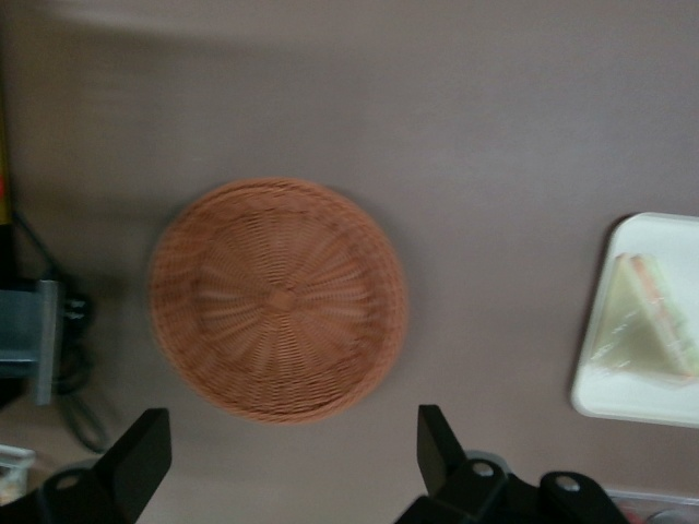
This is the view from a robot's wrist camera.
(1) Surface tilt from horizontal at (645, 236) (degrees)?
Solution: 1
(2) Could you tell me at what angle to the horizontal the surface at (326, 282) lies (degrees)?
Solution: 1
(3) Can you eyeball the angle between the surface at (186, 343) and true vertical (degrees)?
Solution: 33
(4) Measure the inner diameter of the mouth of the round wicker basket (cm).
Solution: 27.2
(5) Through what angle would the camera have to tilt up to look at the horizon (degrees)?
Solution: 77
